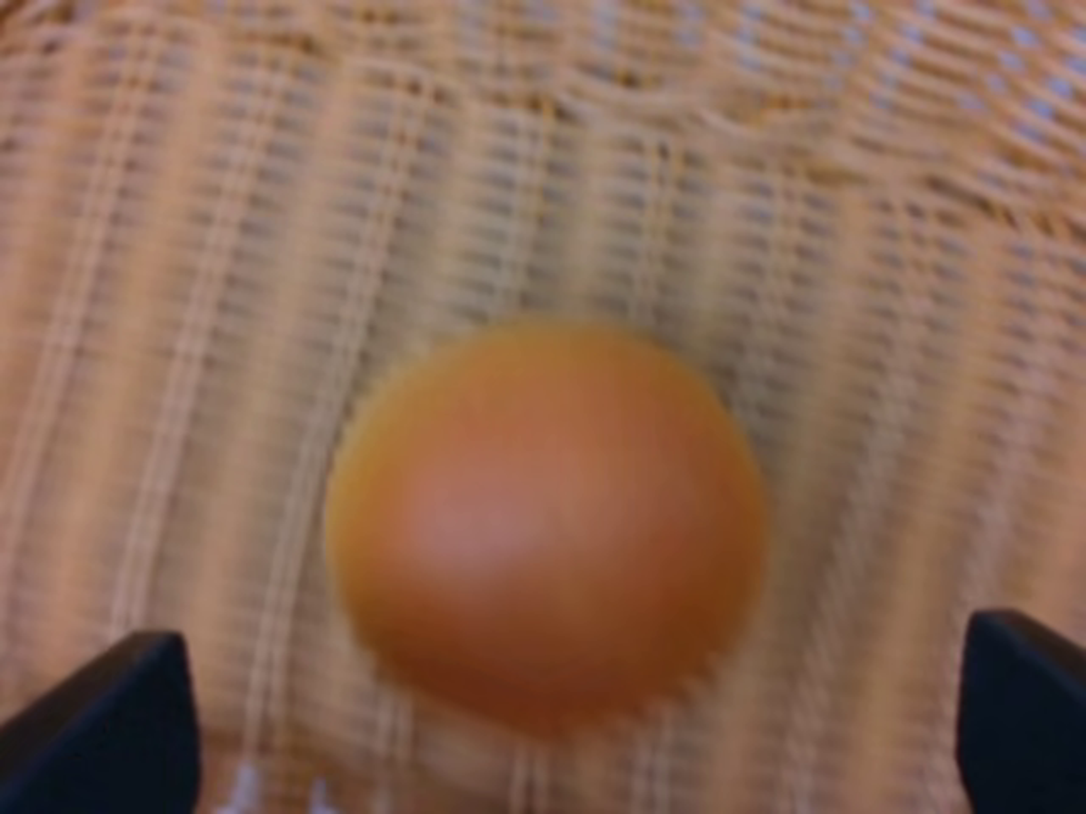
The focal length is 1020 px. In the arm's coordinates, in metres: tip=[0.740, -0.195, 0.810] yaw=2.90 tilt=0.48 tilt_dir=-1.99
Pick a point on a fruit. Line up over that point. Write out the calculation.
Fruit: at (543, 518)
Spot straight below the gripper: (531, 607)
Error right in the image ≈ -0.002 m
Error up in the image ≈ 0.018 m
Image right, in the arm's axes = (cos(yaw), sin(yaw)) = (cos(2.90), sin(2.90)) = (-0.971, 0.239)
Image up, in the arm's axes = (-sin(yaw), cos(yaw)) = (-0.239, -0.971)
Move = error right * image right + error up * image up = -0.002 * (-0.971, 0.239) + 0.018 * (-0.239, -0.971) = (-0.002, -0.018) m
Goal = tip + move = (0.740, -0.195) + (-0.002, -0.018) = (0.738, -0.213) m
Length of the move = sqrt((-0.002)^2 + (-0.018)^2) = 0.018 m
Lined up already (within 0.02 m)? 0.018 < 0.02, so yes
